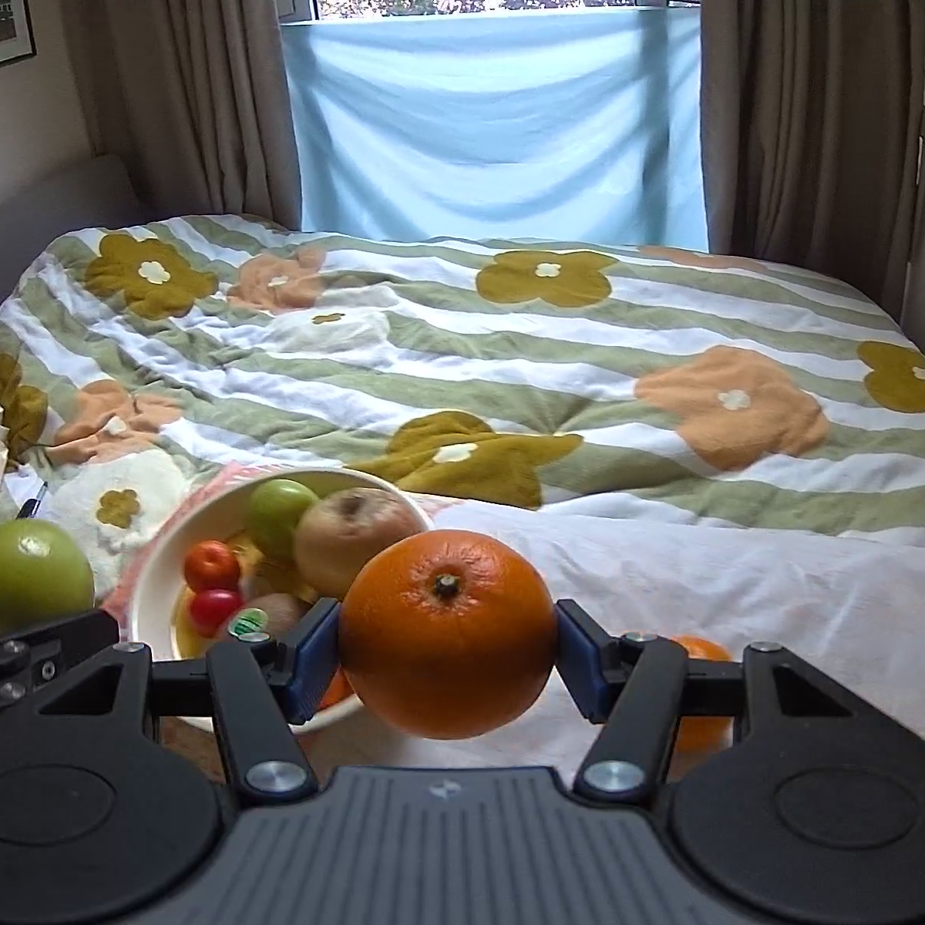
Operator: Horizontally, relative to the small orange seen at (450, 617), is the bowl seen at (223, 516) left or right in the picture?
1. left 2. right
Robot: 1
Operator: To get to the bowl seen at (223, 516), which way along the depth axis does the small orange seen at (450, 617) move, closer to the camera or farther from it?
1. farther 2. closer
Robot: 1
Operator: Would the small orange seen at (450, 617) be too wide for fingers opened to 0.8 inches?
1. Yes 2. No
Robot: 1
